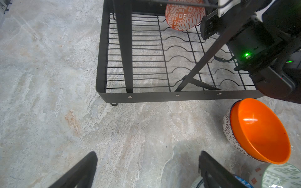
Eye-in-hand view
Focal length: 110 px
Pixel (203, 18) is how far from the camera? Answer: Pixel (203, 18) lies at roughly 0.223 m from the camera.
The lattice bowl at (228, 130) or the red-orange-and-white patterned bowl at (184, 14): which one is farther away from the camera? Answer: As for the lattice bowl at (228, 130) and the red-orange-and-white patterned bowl at (184, 14), the farther away is the red-orange-and-white patterned bowl.
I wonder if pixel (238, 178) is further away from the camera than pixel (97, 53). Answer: no
